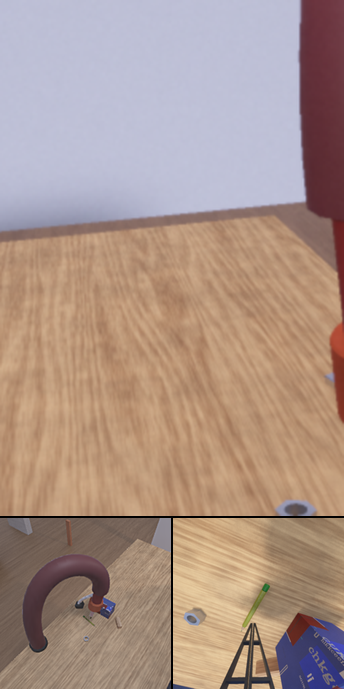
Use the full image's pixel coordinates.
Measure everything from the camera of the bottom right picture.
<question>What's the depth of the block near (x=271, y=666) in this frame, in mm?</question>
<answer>The depth is 149 millimetres.</answer>
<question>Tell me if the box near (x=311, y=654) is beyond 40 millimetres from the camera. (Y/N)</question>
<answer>Y</answer>
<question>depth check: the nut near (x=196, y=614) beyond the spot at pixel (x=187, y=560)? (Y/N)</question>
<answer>Y</answer>
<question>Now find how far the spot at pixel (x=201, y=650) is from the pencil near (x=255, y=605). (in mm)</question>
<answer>Straight line: 201 millimetres.</answer>
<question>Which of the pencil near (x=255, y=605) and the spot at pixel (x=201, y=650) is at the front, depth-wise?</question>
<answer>The pencil near (x=255, y=605) is closest.</answer>
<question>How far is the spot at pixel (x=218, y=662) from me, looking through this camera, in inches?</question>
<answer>Its depth is about 7.4 inches.</answer>
